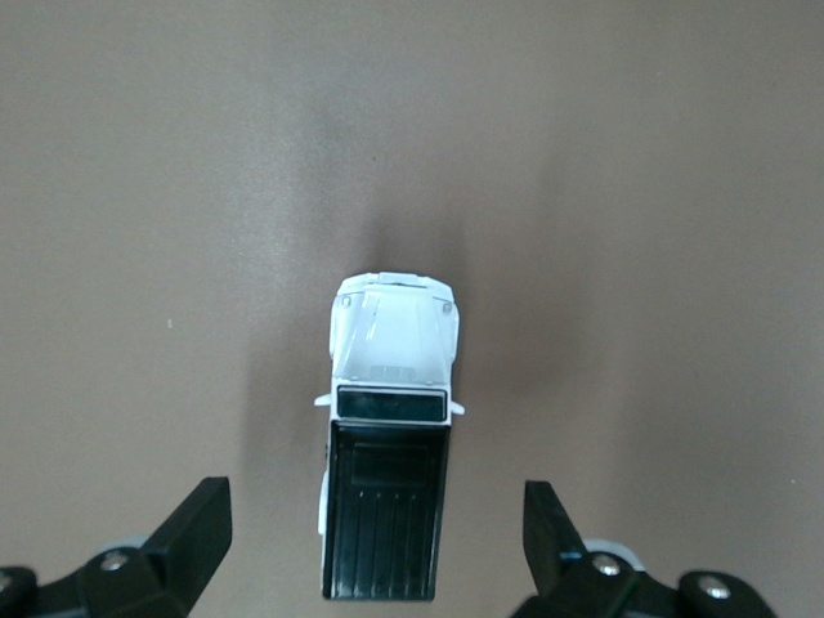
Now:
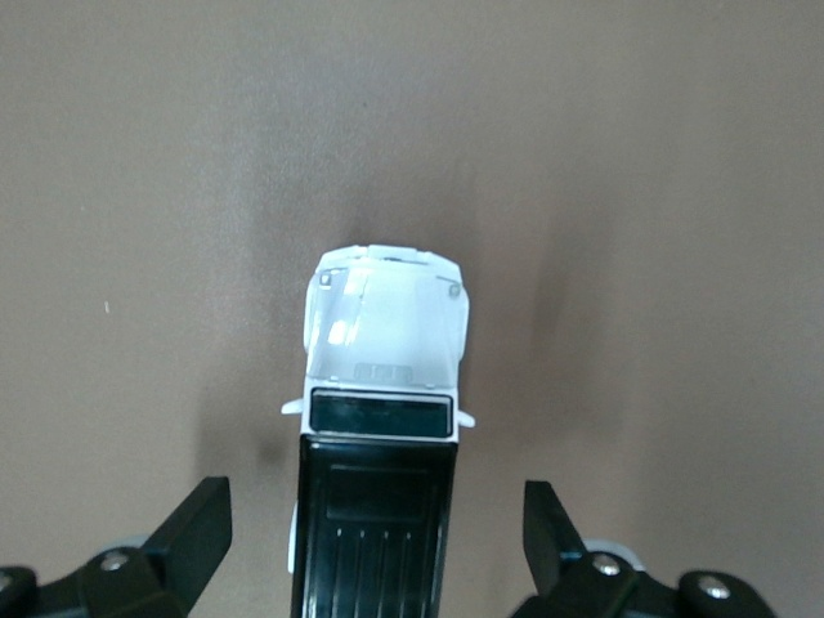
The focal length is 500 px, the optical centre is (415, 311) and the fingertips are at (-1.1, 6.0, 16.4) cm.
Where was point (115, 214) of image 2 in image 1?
[175, 249]
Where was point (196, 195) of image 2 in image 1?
[240, 233]
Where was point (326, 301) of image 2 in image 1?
[347, 318]
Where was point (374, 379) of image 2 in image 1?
[385, 378]
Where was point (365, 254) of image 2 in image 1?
[376, 280]
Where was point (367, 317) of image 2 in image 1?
[379, 330]
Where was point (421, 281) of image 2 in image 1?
[421, 301]
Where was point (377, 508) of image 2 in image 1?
[389, 476]
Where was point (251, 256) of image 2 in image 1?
[284, 281]
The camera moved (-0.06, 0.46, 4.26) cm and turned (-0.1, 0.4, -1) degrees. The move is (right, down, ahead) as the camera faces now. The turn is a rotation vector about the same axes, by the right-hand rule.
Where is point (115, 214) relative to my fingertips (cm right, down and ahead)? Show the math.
In image 1: (175, 249)
Lens distortion: small
With the camera's turn undone = (175, 249) rotated by (0.1, -0.4, 1) degrees = (172, 244)
Disparity in x = 172 - 115 = 57 px
Pixels from centre = 172 - 415 = -243 px
Depth = (focal length × move right - pixels from centre × move ahead) / disparity = (500 × (-0.06) - (-243) × 4.26) / 57 = (-30 - (-1035.18)) / 57 = 1005.18 / 57 = 17.6 cm
Right of the camera = (x - centre x) × depth / focal length = (115 - 415) × 17.6 / 500 = -10.6 cm
Down from the camera = (y - centre y) × depth / focal length = (214 - 311) × 17.6 / 500 = -3.4 cm
Offset = (right, down, depth) - fingertips = (-10.6, -3.4, 17.6) - (-1.1, 6.0, 16.4) = (-9.5, -9.4, 1.2) cm
Is that point where the fingertips would close? no
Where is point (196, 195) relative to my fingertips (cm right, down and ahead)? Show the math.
In image 1: (240, 233)
Lens distortion: small
With the camera's turn undone = (240, 233) rotated by (0.1, -0.4, 1) degrees = (237, 229)
Disparity in x = 237 - 196 = 41 px
Pixels from centre = 237 - 415 = -178 px
Depth = (focal length × move right - pixels from centre × move ahead) / disparity = (500 × (-0.06) - (-178) × 4.26) / 41 = (-30 - (-758.28)) / 41 = 728.28 / 41 = 17.8 cm
Right of the camera = (x - centre x) × depth / focal length = (196 - 415) × 17.8 / 500 = -7.8 cm
Down from the camera = (y - centre y) × depth / focal length = (195 - 311) × 17.8 / 500 = -4.1 cm
Offset = (right, down, depth) - fingertips = (-7.8, -4.1, 17.8) - (-1.1, 6.0, 16.4) = (-6.7, -10.1, 1.4) cm
Is that point where the fingertips would close? no
